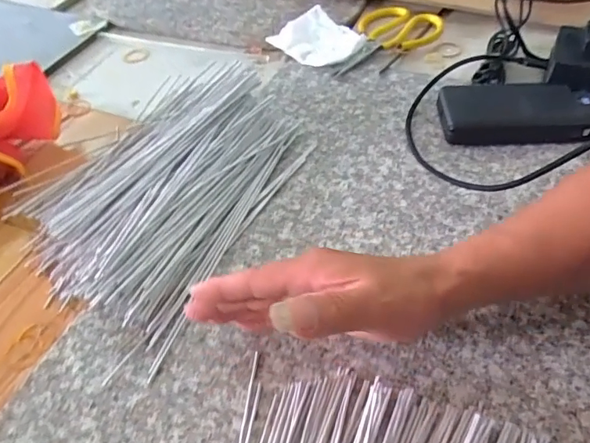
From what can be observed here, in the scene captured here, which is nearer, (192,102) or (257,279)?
(257,279)

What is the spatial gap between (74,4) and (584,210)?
81.8 cm

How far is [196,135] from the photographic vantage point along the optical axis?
1.559ft

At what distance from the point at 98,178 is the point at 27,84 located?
0.132 metres

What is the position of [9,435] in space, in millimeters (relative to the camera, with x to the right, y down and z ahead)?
(-192, 144, 322)

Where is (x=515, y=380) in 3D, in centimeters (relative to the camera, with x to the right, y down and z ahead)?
(15.1, 10.9, 32.1)

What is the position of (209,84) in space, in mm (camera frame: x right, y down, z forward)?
(-91, -145, 525)

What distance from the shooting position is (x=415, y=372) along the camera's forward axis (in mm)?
330

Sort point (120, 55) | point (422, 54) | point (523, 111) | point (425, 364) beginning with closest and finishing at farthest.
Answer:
point (425, 364) < point (523, 111) < point (422, 54) < point (120, 55)

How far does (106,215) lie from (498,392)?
1.109 ft

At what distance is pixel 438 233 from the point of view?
0.412 meters

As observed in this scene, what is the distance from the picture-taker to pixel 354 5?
69.2 cm

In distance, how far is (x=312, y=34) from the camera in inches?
25.51

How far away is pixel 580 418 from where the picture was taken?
301mm

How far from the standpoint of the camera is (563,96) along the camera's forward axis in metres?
0.490

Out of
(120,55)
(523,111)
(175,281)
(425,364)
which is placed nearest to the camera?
(425,364)

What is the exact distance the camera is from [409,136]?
50.1 centimetres

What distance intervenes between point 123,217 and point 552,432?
35.9cm

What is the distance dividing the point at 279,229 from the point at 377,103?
0.688 feet

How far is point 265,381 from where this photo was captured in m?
0.334

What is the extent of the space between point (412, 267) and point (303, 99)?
326 mm

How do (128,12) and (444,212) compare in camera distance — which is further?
(128,12)

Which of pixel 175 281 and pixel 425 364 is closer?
pixel 425 364
